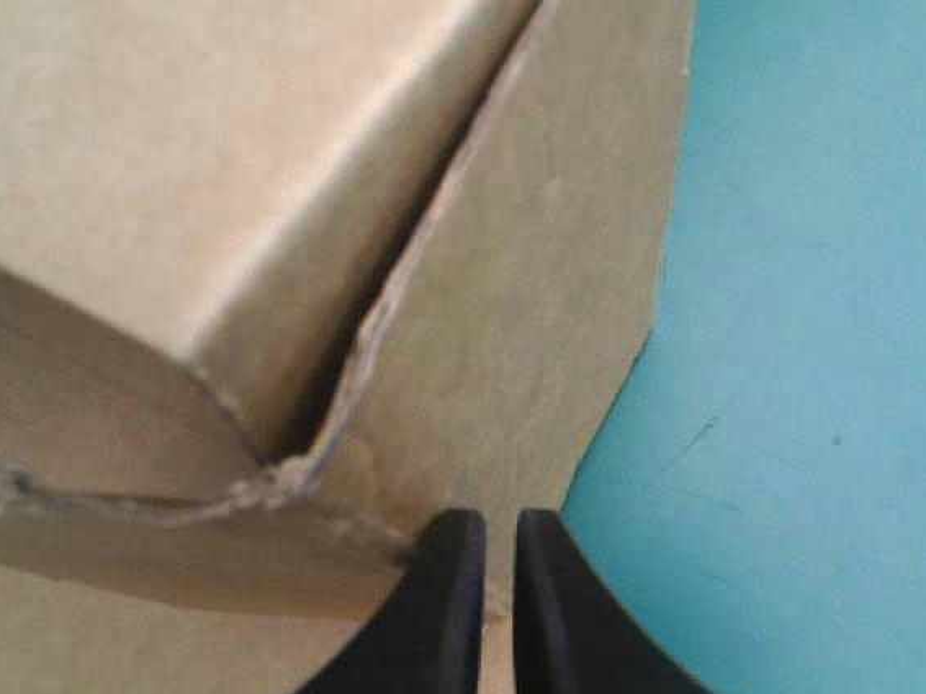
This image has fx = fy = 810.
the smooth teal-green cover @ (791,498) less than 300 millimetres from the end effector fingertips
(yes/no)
Yes.
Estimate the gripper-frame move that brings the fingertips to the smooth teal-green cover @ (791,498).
Right: 90 millimetres, then down: 55 millimetres, then forward: 113 millimetres.
